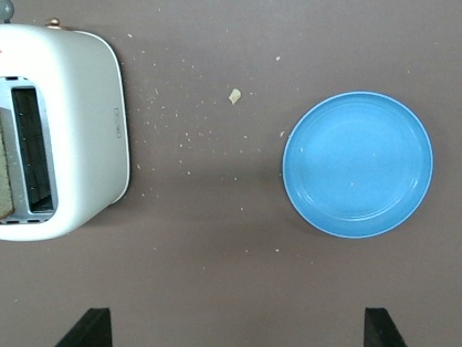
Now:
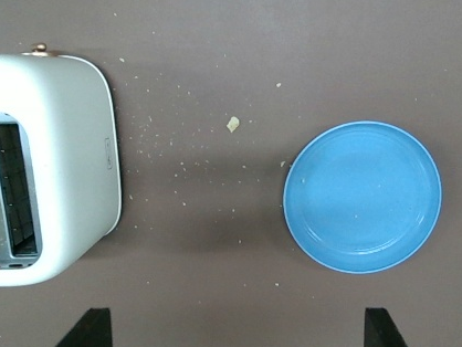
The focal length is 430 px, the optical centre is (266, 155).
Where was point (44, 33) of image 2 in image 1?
[57, 10]
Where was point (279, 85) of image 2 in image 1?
[278, 59]
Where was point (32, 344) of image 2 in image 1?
[46, 308]
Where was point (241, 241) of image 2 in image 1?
[243, 208]
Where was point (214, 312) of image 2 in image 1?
[218, 277]
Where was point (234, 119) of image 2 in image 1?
[236, 92]
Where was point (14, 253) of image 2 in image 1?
[32, 210]
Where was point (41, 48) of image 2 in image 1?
[55, 22]
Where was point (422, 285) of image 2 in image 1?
[416, 251]
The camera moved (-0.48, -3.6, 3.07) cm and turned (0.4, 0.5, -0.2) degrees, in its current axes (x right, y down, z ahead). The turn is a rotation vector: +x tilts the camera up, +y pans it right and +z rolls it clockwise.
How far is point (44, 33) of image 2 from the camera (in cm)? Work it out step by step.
In image 1: (57, 10)
Lens distortion: small
With the camera's turn undone = (57, 10) rotated by (-0.4, -0.5, 0.2) degrees = (53, 12)
Shift in y = 12 − 33 = -21 px
Pixels from centre = 12 − 155 = -143 px
Depth = (focal length × move down − pixels from centre × move ahead) ÷ shift = (430 × (-3.6) − (-143) × 3.07) ÷ (-21) = (-1548 − (-439.01)) ÷ (-21) = -1108.99 ÷ (-21) = 52.8 cm
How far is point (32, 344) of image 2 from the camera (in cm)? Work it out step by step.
In image 1: (46, 308)
Lens distortion: small
With the camera's turn undone = (46, 308) rotated by (-0.4, -0.5, 0.2) degrees = (40, 311)
Shift in y = 311 − 344 = -33 px
Pixels from centre = 311 − 155 = 156 px
Depth = (focal length × move down − pixels from centre × move ahead) ÷ shift = (430 × (-3.6) − 156 × 3.07) ÷ (-33) = (-1548 − 478.92) ÷ (-33) = -2026.92 ÷ (-33) = 61.4 cm
